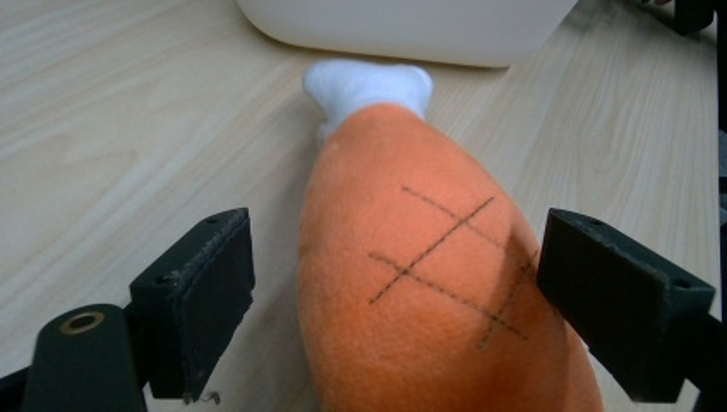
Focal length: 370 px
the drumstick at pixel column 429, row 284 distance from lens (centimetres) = 9
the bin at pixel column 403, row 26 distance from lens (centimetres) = 17
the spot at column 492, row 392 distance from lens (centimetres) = 8
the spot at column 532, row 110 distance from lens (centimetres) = 21
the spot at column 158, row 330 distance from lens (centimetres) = 6
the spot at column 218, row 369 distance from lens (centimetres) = 11
